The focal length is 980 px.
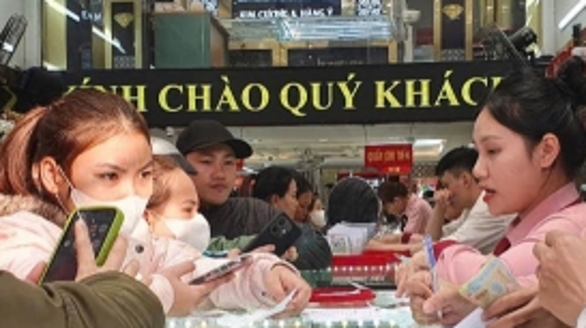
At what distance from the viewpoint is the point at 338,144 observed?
1216cm

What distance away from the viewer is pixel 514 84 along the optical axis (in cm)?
281

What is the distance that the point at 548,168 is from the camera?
2.71 meters

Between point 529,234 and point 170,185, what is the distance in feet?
5.09

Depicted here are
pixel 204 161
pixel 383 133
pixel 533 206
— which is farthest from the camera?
pixel 383 133

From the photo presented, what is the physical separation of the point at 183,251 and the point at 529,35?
512 centimetres

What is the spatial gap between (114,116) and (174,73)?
18.7 feet

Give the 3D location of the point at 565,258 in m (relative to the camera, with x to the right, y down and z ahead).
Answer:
(0.46, 0.16, 1.64)

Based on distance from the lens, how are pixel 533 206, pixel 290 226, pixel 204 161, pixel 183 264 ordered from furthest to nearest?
pixel 204 161 > pixel 290 226 > pixel 533 206 > pixel 183 264

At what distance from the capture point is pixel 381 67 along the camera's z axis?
314 inches

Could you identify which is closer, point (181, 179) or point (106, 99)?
point (106, 99)

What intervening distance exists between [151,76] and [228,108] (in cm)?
70

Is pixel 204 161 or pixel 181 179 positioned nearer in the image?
pixel 181 179

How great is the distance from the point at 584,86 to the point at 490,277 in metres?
0.98

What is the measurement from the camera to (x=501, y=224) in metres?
4.37

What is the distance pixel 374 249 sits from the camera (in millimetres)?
6493

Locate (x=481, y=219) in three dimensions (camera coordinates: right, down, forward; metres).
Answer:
(0.88, 0.26, 4.51)

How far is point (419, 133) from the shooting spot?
36.6ft

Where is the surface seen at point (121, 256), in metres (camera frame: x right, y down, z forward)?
(-0.32, 0.17, 1.80)

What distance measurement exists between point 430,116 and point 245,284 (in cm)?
526

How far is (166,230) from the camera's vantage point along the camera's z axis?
3.56 meters

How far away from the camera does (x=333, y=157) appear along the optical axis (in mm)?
13990
